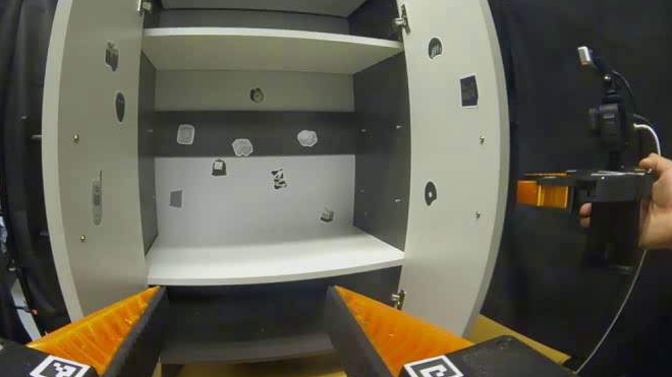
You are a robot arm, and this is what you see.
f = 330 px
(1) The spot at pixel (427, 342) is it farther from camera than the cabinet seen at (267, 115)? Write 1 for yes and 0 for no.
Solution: 0
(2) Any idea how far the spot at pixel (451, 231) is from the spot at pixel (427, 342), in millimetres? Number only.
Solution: 377
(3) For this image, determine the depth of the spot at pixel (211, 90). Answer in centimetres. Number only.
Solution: 66.5
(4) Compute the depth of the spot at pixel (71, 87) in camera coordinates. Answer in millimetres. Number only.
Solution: 175
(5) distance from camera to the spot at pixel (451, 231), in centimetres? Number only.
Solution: 45.9
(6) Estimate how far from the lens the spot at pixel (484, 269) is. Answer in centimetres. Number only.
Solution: 38.8
